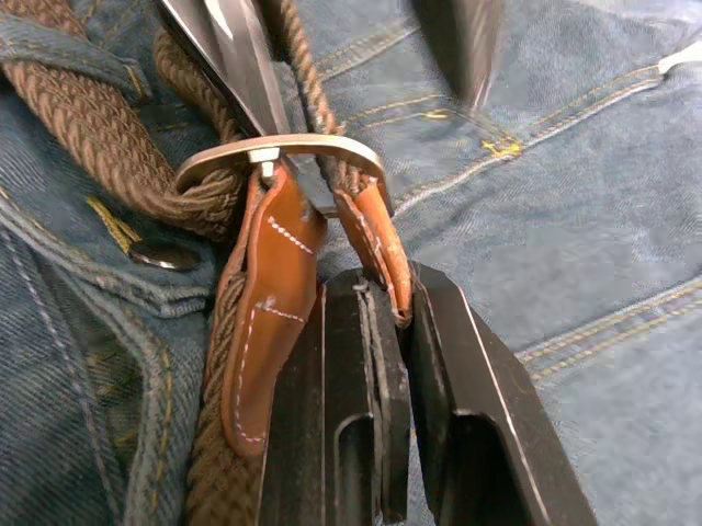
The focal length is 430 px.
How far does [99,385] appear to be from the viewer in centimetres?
9.3

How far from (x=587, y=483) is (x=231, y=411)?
0.345ft

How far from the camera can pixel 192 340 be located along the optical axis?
88mm

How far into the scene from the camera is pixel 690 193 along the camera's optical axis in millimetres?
194

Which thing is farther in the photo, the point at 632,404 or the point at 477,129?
the point at 477,129

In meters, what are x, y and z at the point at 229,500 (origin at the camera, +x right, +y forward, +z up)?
(-0.020, 0.070, -0.040)

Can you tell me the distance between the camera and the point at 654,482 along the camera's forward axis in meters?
0.125

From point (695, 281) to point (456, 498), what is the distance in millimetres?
163

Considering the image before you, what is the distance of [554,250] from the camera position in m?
0.156

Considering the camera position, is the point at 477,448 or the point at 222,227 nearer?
the point at 477,448

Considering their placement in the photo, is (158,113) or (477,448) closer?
(477,448)

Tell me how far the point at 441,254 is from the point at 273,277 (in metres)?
0.069

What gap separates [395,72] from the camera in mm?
186

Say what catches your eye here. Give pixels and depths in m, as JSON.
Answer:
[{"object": "reddish-brown leather", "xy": [373, 237], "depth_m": 0.079}]

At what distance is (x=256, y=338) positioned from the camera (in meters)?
0.081

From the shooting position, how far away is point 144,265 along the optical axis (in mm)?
95

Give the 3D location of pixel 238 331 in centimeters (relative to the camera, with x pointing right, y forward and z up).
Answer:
(-2.1, 8.0, -1.3)
